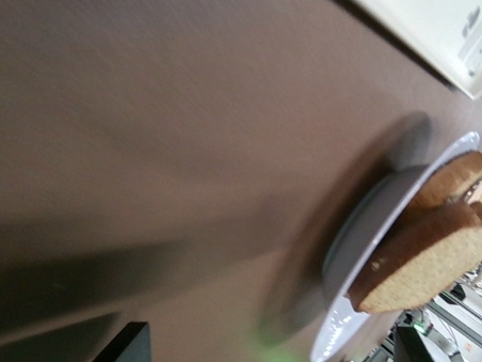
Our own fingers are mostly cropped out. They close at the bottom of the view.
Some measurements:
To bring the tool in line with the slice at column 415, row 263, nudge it right.
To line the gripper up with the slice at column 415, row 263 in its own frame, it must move 0.9 centimetres up.
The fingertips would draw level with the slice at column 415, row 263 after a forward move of 9.4 centimetres.
